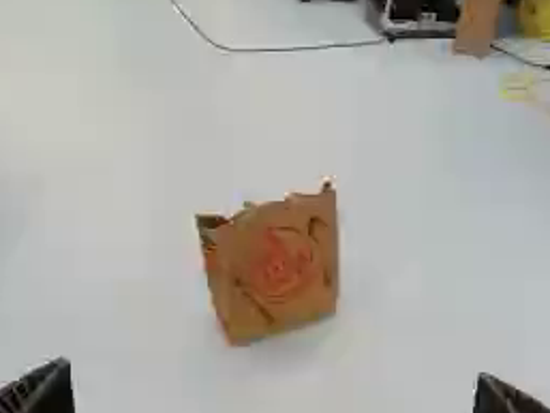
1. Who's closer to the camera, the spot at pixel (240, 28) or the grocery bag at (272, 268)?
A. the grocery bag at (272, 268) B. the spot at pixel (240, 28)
A
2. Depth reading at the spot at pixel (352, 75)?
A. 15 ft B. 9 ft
B
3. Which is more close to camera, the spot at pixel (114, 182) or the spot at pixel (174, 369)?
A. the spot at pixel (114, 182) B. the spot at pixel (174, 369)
B
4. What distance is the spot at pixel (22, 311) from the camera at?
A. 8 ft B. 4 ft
B
